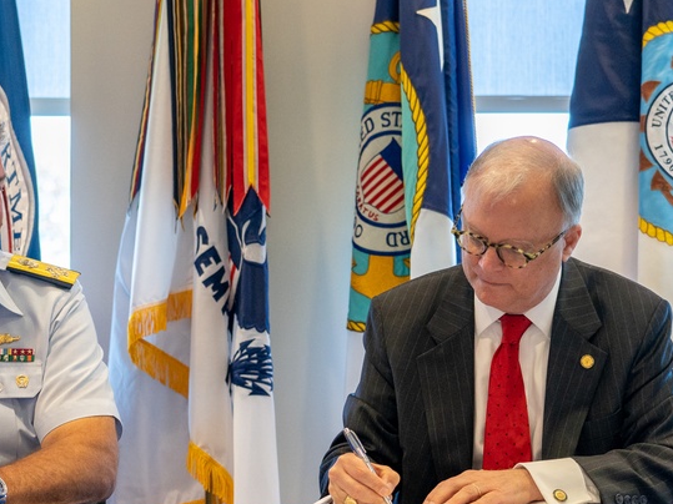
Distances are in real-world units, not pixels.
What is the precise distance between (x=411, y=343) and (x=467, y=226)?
0.86 feet

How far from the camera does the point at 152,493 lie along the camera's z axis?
313 cm

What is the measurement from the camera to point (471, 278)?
85.0 inches

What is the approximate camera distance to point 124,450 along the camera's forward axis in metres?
3.14

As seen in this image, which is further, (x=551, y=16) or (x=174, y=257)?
(x=551, y=16)

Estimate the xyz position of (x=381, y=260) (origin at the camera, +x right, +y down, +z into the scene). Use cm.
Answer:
(12, 2, 319)

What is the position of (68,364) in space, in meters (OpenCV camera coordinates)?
(-0.52, 0.22, 2.20)

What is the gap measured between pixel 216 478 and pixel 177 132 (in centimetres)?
95

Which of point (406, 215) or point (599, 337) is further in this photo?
point (406, 215)

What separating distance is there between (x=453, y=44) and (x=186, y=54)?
74cm

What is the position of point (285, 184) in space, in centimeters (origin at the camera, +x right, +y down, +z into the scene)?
(-15, -20, 343)

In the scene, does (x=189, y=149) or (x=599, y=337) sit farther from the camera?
(x=189, y=149)

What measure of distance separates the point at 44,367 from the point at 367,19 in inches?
66.4

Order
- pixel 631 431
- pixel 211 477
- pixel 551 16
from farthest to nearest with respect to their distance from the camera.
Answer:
1. pixel 551 16
2. pixel 211 477
3. pixel 631 431

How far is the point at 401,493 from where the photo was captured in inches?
87.2

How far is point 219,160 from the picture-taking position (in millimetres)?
3163

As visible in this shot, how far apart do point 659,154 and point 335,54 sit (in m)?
0.98

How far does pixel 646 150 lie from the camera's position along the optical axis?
3.08 m

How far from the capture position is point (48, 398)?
2169mm

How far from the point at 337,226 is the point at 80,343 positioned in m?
1.33

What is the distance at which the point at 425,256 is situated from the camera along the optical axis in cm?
307

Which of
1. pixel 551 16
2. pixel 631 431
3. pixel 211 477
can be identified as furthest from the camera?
pixel 551 16

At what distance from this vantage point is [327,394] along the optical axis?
3.41m
